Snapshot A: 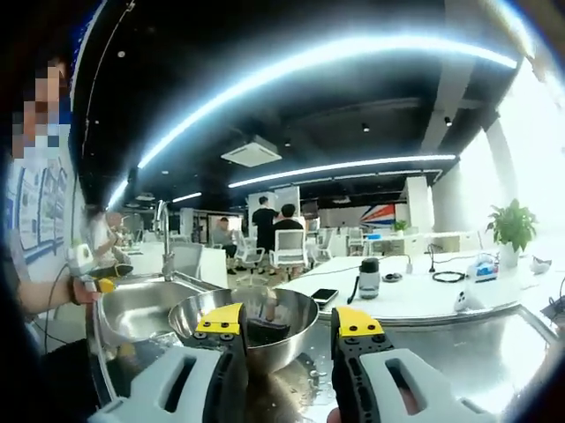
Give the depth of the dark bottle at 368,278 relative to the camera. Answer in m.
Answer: 0.55 meters
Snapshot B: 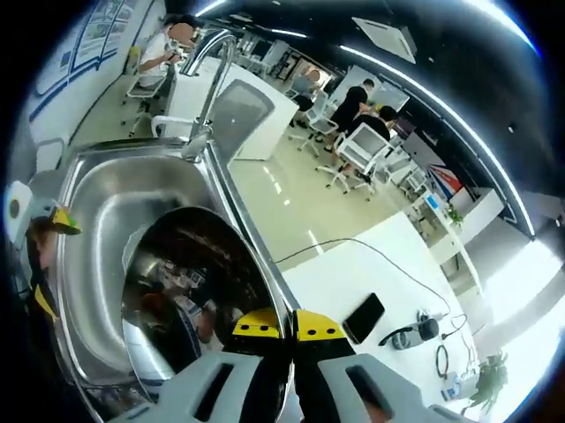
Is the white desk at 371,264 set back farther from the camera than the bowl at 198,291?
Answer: yes
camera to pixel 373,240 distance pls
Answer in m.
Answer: 0.66 meters
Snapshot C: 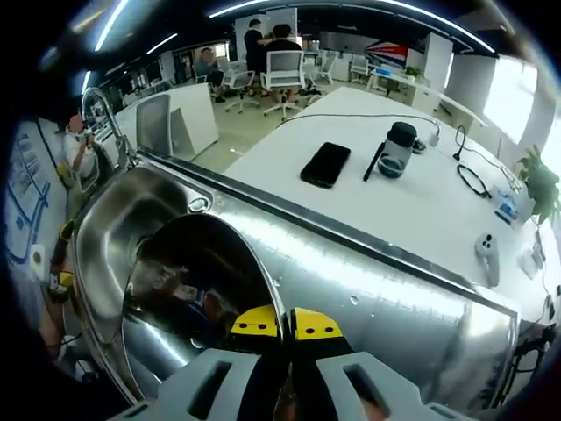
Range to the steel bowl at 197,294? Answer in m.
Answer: 0.15 meters
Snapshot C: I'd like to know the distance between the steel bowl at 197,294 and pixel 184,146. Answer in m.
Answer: 2.03 meters
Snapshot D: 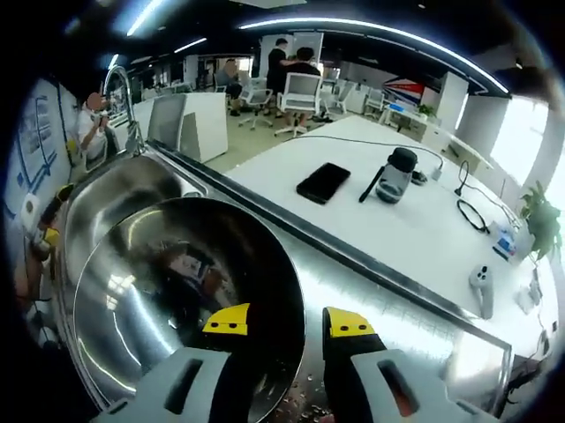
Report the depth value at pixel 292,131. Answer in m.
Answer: 2.72 meters
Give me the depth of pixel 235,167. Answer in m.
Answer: 0.45 meters
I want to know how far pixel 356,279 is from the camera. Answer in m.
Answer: 0.22 meters
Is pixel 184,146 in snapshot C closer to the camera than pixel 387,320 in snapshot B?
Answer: no
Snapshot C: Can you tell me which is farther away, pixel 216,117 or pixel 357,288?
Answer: pixel 216,117
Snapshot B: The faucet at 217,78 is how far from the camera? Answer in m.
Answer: 0.28 meters
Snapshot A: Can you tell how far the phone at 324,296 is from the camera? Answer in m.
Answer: 0.59 meters
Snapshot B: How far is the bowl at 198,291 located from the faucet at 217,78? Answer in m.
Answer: 0.38 meters
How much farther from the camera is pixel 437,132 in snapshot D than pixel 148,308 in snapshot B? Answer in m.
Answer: 2.06 meters
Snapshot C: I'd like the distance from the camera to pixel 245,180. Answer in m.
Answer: 0.39 meters
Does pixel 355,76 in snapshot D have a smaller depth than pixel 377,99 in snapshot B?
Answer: no
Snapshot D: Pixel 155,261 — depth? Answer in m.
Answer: 0.15 meters
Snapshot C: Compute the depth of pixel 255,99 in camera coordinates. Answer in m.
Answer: 2.90 meters
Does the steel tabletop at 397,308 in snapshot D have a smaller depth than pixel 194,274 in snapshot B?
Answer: no
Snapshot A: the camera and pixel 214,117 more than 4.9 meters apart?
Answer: no
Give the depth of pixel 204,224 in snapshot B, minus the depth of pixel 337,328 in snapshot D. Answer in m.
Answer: 0.07 meters
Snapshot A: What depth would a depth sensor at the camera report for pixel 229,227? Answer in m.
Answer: 4.91 meters
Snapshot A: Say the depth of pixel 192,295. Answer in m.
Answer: 0.54 meters
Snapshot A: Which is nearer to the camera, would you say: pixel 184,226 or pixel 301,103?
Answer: pixel 301,103
